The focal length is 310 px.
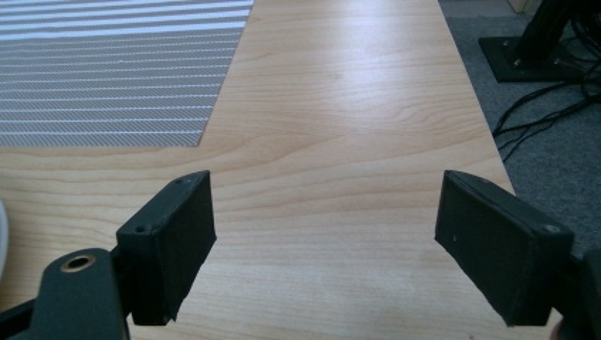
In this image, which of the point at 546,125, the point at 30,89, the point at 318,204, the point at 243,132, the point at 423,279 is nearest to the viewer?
the point at 423,279

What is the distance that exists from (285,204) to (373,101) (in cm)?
9.9

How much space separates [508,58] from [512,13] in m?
0.41

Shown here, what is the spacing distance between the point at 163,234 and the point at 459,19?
1738mm

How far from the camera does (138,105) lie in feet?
0.77

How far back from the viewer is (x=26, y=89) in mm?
264

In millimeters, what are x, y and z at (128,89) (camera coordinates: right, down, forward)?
(-139, -66, 249)

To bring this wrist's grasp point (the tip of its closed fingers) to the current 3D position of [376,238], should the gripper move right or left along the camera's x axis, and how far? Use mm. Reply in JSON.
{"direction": "right", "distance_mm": 29}

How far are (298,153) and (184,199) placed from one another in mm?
117

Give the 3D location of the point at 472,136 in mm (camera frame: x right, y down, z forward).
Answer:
(105, -21, 185)

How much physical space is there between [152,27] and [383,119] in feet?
0.84

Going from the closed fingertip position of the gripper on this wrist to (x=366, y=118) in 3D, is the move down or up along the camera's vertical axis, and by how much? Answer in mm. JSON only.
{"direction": "up", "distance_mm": 43}

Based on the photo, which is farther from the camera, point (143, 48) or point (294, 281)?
point (143, 48)

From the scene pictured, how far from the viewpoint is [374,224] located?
0.16m

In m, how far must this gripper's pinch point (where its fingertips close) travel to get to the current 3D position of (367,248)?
0.05

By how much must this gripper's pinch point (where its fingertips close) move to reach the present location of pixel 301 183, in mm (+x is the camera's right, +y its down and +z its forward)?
(-8, -1, 64)

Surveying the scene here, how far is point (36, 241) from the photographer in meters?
0.17

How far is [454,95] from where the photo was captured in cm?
20.7

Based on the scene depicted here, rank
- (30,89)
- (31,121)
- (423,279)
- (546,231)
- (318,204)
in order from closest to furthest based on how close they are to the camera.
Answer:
(546,231)
(423,279)
(318,204)
(31,121)
(30,89)

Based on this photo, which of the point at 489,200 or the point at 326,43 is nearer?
the point at 489,200

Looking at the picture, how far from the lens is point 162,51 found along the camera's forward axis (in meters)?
0.28

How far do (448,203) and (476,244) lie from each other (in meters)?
0.01

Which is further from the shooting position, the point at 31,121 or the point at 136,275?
the point at 31,121

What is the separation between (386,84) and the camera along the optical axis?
22.2 centimetres

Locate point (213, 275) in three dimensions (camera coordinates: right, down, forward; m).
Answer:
(-0.042, 0.051, 0.149)

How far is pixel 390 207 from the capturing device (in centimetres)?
16.1

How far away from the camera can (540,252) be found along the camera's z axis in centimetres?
6.3
